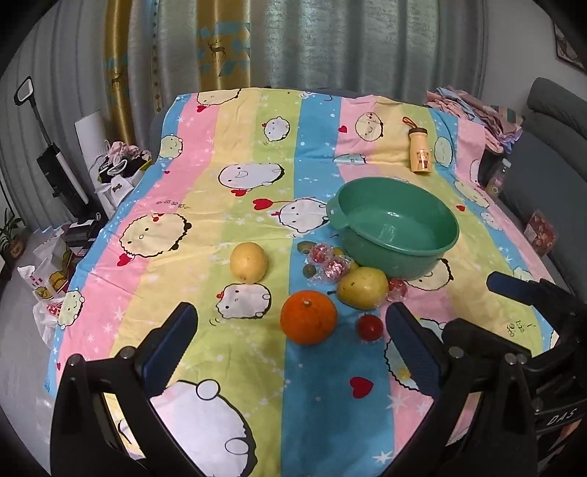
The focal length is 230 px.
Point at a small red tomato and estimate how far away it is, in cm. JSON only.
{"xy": [369, 327], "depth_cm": 23.2}
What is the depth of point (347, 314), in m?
0.269
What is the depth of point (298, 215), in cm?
42.4
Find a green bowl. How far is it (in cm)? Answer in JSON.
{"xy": [392, 226], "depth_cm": 40.1}
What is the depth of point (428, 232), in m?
0.365
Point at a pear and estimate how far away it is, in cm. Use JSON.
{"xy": [363, 288], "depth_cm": 25.2}
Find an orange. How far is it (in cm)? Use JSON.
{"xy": [308, 313], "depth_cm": 22.3}
